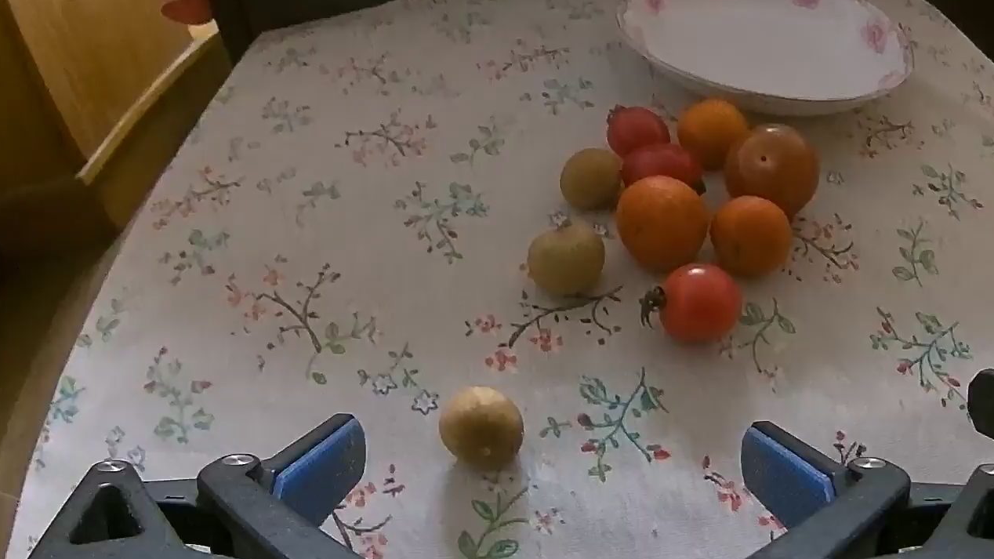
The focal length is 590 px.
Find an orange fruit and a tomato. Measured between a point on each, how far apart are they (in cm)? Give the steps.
Orange fruit: at (661, 215), depth: about 21.8 cm
Tomato: at (696, 300), depth: about 19.8 cm
Difference across the image: about 3.3 cm
Depth difference = 21.8 - 19.8 = 2.0 cm
Straight-line distance = sqrt(difference across the image^2 + depth difference^2) = sqrt(3.3^2 + 2.0^2) = 3.9 cm
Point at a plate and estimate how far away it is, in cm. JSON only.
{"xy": [774, 41], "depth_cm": 33.9}
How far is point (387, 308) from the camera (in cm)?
23.2
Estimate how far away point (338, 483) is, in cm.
12.2
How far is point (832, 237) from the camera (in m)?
0.241
